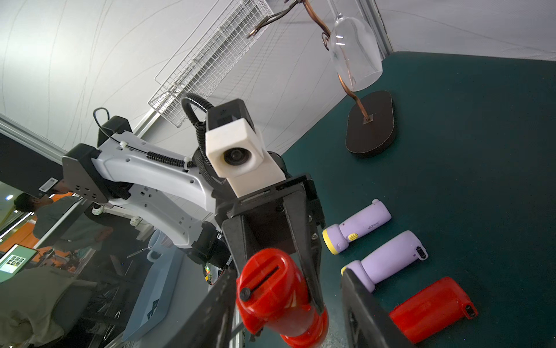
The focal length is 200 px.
To get my fingers lined up with the red flashlight at (441, 303), which way and how far do I move sideways (cm)?
15.5 cm to the right
How far away does the red flashlight at (441, 303) sit from the point where this was shot (cm)?
19.3 cm
Tell me whether the red flashlight at (441, 303) is above or below the gripper axis in the wrist view, and how far. Use cm.
10.9 cm down
